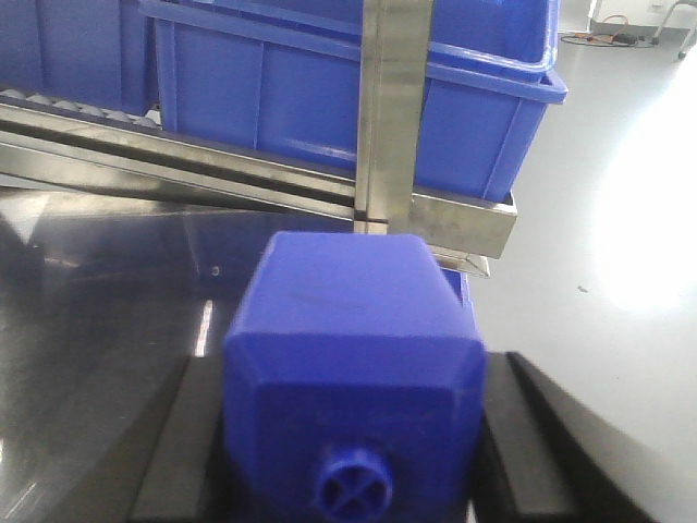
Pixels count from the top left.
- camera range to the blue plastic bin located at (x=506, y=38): 81 centimeters
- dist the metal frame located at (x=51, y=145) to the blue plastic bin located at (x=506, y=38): 64 centimeters
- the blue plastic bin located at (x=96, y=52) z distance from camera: 68 centimeters
